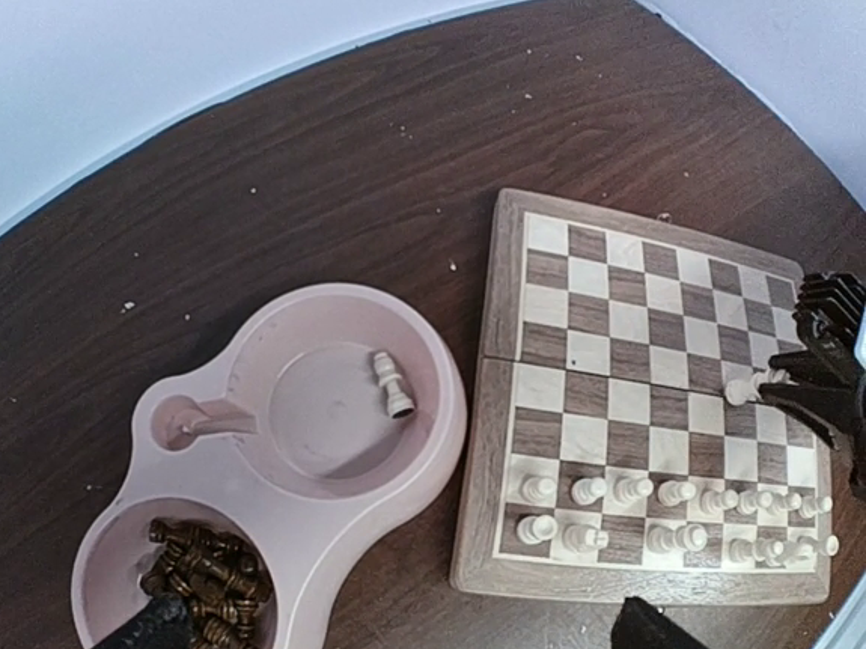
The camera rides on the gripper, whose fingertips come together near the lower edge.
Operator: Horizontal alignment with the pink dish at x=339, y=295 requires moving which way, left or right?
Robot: That's left.
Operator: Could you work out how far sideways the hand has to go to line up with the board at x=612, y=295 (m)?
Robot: About 0.146m to the right.
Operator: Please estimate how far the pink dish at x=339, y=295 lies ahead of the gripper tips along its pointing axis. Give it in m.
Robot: About 0.233m, forward only.
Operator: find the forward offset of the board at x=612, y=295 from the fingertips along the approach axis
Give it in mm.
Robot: Still 263mm.
